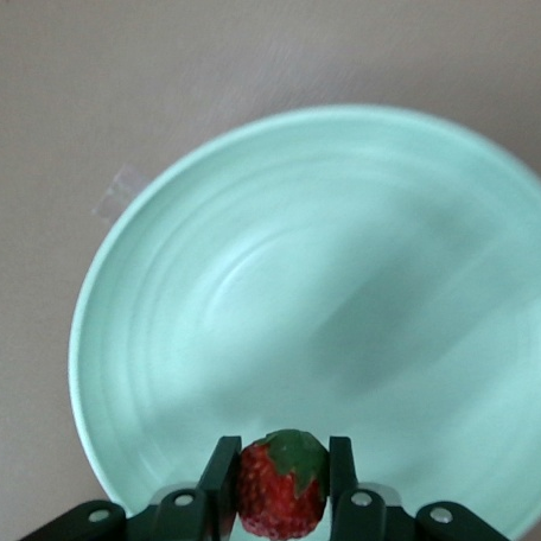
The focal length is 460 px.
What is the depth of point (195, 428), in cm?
19.0
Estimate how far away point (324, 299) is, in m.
0.183
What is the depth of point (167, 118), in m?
0.171
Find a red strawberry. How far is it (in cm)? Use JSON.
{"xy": [280, 492], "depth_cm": 12.9}
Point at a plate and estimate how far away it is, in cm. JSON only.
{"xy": [344, 285], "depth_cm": 18.2}
